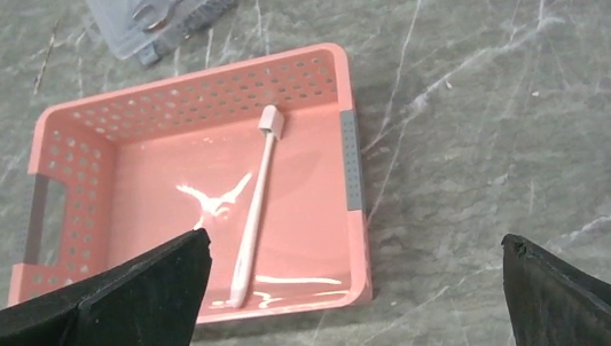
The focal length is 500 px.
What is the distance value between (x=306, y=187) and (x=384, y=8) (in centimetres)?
20.0

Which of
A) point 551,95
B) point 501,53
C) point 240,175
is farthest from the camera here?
point 240,175

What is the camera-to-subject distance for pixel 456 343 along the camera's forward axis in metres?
0.37

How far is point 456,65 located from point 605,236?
199 millimetres

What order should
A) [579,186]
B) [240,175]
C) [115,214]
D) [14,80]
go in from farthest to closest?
[14,80], [115,214], [240,175], [579,186]

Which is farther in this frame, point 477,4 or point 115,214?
point 115,214

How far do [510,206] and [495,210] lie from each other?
0.49 inches

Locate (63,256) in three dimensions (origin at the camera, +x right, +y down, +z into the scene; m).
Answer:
(-0.213, 0.074, 0.472)

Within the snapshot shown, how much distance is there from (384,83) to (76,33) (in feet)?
1.31

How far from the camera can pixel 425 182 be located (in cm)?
42.5

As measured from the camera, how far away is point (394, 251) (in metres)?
0.41

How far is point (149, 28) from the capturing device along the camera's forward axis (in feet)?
1.74

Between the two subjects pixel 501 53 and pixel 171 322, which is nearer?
pixel 171 322

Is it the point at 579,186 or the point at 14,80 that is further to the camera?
the point at 14,80

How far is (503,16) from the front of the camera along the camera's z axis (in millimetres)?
451

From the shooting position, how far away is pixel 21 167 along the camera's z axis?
1.964 feet

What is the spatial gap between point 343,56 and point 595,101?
21.7cm

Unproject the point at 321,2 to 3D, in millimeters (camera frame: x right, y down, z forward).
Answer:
(19, -180, 530)

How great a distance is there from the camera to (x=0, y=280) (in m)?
0.55

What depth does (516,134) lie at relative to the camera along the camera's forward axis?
0.41 metres

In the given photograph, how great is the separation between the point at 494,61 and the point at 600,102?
0.10m

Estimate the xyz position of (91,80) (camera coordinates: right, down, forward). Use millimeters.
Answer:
(-243, -106, 608)

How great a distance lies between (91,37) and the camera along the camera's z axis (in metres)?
0.63
